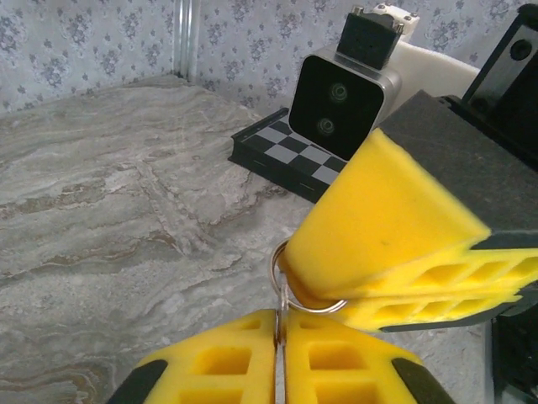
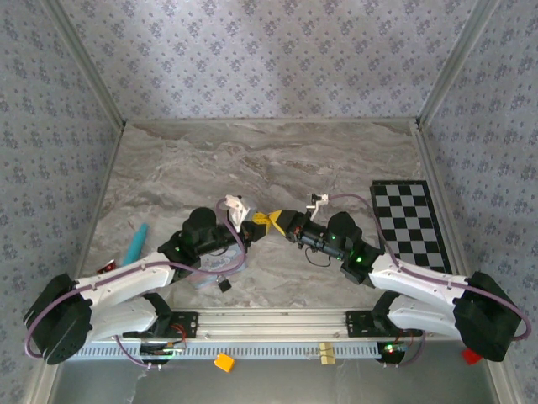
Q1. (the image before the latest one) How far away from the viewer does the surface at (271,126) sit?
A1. 21.9in

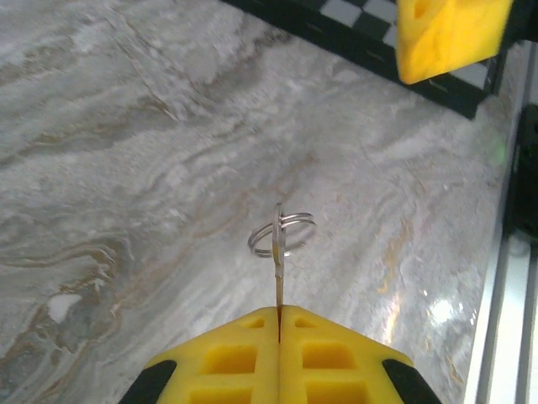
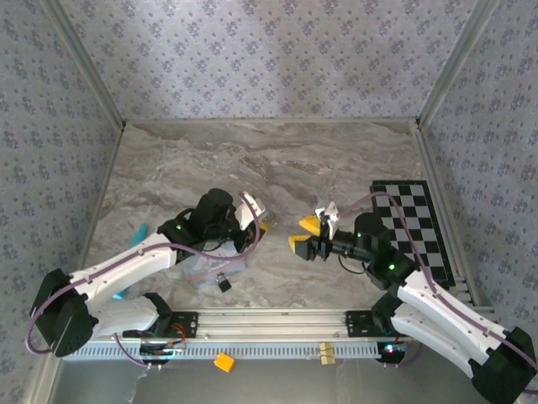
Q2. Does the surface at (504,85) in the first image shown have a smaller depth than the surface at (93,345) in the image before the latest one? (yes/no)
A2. Yes

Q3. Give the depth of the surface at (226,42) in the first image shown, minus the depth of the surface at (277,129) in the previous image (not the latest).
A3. 16.3in

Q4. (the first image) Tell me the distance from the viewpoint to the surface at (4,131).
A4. 18.2in

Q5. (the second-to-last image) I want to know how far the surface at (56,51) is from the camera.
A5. 13.5in

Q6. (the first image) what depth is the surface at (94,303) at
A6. 11.6in

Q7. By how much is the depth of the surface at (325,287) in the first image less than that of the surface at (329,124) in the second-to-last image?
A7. 11.0in

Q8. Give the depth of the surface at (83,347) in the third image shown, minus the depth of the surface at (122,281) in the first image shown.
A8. -3.7in

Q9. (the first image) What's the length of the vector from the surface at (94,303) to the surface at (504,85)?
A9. 12.9in

